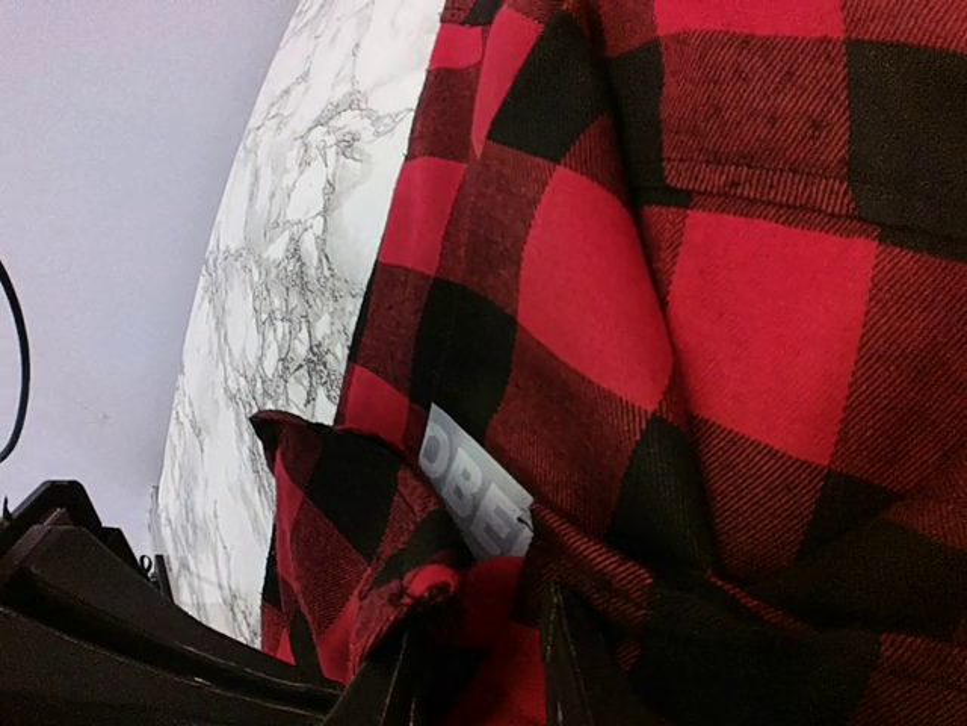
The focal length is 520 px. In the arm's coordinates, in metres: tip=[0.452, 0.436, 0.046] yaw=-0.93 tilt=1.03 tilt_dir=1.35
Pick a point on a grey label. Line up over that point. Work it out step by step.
Grey label: at (488, 505)
Where the gripper would land: (511, 615)
Error right in the image ≈ -0.011 m
Error up in the image ≈ 0.023 m
Image right, in the arm's axes = (cos(yaw), sin(yaw)) = (cos(-0.93), sin(-0.93)) = (0.598, -0.802)
Image up, in the arm's axes = (-sin(yaw), cos(yaw)) = (0.802, 0.598)
Move = error right × image right + error up × image up = -0.011 × (0.598, -0.802) + 0.023 × (0.802, 0.598) = (0.012, 0.023) m
Target = tip + move = (0.452, 0.436) + (0.012, 0.023) = (0.464, 0.459) m
Length of the move = √(0.012² + 0.023²) = 0.026 m
Lined up already (within 0.02 m)? 0.026 ≥ 0.02, so no
